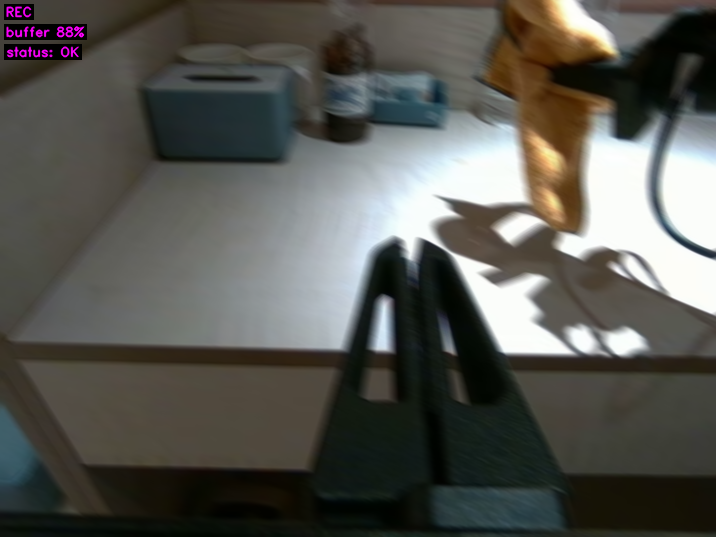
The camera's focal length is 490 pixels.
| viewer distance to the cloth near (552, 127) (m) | 0.383 |
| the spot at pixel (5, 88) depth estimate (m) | 0.364 |
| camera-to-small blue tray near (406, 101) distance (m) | 0.698 |
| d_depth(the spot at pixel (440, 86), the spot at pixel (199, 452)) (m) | 0.267 |
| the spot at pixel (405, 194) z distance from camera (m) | 0.543 |
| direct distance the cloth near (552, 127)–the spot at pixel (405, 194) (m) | 0.191 |
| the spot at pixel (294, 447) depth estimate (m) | 0.431 |
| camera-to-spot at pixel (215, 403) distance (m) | 0.395 |
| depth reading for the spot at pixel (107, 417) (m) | 0.411 |
